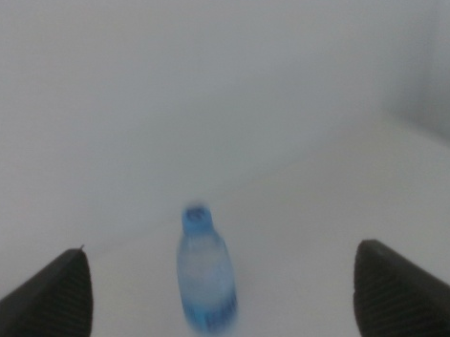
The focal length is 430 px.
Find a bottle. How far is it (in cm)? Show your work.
Pixel: (205, 275)
Edge pixels: (178, 272), (231, 266)
Apparent span = √((231 − 178)² + (272 − 266)²) = 53 px
Actual span ≈ 5.9 cm
Distance = focal length × actual span ÷ apparent span = 430 × 5.9 ÷ 53 = 47.9 cm
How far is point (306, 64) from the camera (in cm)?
70.8
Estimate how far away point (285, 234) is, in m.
0.634
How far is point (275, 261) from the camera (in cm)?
59.5
